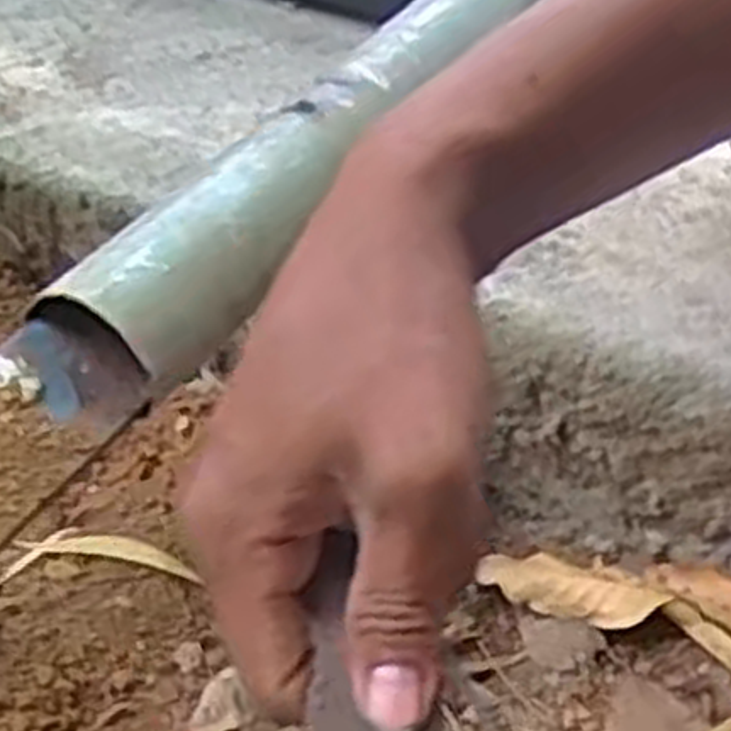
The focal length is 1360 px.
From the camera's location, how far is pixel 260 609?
0.331 m

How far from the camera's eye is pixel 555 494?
598mm

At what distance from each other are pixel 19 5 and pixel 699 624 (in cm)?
49.3

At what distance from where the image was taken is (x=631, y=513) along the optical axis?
587mm

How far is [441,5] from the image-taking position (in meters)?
0.661

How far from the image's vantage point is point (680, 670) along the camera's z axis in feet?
1.847

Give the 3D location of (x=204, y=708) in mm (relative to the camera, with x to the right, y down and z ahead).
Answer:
(-65, 138, 536)

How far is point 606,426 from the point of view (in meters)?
0.564

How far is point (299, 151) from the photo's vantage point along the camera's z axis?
54.2cm

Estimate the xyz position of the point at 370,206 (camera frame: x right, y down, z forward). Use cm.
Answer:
(0.1, -3.8, 33.6)

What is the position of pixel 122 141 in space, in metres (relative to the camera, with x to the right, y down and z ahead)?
(-0.116, -0.106, 0.655)

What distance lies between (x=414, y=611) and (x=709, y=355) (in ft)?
0.855

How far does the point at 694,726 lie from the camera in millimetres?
544

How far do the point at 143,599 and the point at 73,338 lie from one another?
0.484ft

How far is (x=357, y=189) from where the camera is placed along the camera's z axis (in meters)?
0.338

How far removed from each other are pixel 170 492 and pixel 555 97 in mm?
324

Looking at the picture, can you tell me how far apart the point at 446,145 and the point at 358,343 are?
0.055 meters
